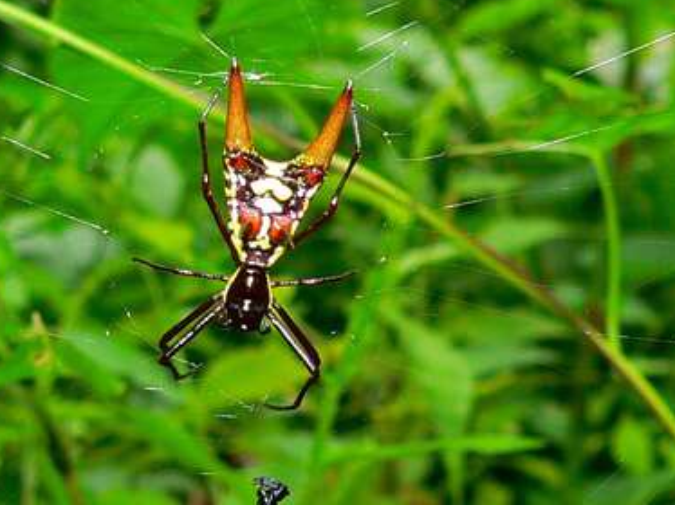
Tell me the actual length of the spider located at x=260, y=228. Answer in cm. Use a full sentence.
The longest side of the spider located at x=260, y=228 is approximately 2.2 cm.

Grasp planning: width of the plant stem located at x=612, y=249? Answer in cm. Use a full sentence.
Side to side, the width of the plant stem located at x=612, y=249 is about 0.1 cm.

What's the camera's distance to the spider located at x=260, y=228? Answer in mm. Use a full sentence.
From the viewpoint of this photo, the spider located at x=260, y=228 is 134 mm away.

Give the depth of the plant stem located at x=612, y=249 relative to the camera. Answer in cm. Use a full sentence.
The plant stem located at x=612, y=249 appears at a camera distance of 14.7 cm.

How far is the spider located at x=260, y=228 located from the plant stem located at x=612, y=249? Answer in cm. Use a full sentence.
The vector from the spider located at x=260, y=228 to the plant stem located at x=612, y=249 has a length of 2.9 cm.

